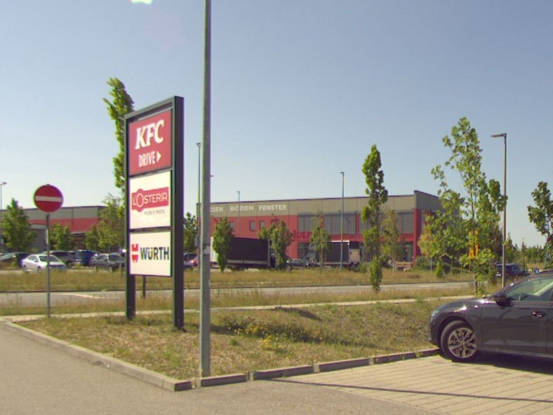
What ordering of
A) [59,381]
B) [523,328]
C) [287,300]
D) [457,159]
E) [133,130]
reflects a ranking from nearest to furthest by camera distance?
1. [59,381]
2. [523,328]
3. [133,130]
4. [457,159]
5. [287,300]

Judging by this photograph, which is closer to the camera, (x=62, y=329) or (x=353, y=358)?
(x=353, y=358)

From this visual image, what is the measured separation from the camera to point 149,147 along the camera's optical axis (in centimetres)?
1371

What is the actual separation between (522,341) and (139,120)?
30.2ft

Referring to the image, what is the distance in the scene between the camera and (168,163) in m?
13.0

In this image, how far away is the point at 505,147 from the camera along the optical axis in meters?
27.1

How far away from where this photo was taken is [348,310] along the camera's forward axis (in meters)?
19.1

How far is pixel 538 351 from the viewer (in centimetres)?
833

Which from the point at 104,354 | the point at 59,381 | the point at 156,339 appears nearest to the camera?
the point at 59,381

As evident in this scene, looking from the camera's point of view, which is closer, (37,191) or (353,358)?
(353,358)

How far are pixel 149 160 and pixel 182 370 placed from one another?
6.08 metres

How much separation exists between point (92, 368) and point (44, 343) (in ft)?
9.61

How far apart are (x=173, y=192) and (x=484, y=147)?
9.57m

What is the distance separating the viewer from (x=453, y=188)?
58.4 ft

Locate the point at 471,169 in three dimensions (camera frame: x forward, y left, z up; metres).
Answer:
(18.21, -5.79, 1.12)

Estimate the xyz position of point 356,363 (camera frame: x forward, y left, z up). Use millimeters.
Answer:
(8948, -1173, -2188)

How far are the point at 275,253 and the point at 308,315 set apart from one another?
43813 mm

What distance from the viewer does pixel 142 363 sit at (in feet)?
28.9

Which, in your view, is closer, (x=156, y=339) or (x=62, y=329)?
(x=156, y=339)

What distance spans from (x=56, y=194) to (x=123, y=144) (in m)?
1.86

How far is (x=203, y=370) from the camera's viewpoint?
8.17m

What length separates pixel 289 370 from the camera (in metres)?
8.19

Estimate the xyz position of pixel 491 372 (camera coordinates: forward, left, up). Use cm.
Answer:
(828, -298, -219)
